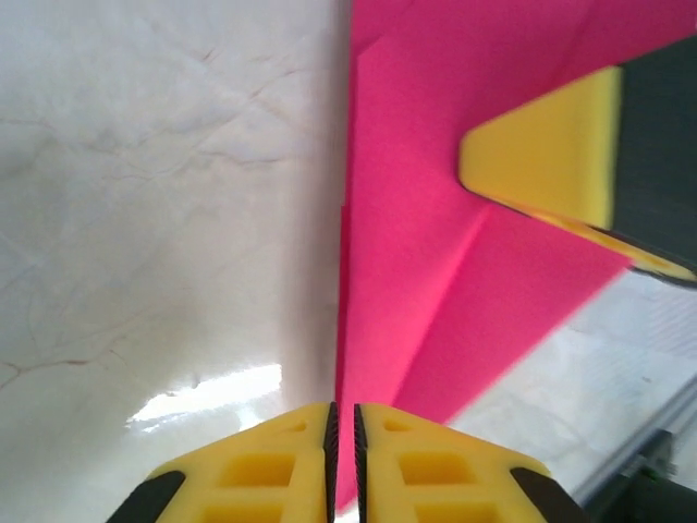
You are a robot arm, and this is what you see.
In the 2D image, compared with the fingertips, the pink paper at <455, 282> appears higher.
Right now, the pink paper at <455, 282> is 58 millimetres from the gripper tips.
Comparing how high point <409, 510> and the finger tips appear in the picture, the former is lower.
